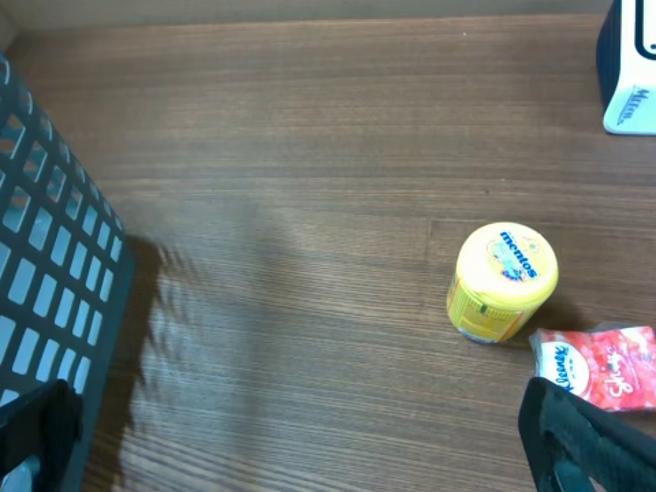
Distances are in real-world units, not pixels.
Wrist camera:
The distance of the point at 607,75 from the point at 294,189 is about 30cm.
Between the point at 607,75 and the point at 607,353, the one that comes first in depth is the point at 607,353.
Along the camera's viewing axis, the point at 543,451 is 9cm out.
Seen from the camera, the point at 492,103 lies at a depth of 46cm.
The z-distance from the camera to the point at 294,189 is 44cm.
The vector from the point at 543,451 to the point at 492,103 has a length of 43cm.
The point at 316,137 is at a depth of 46cm.
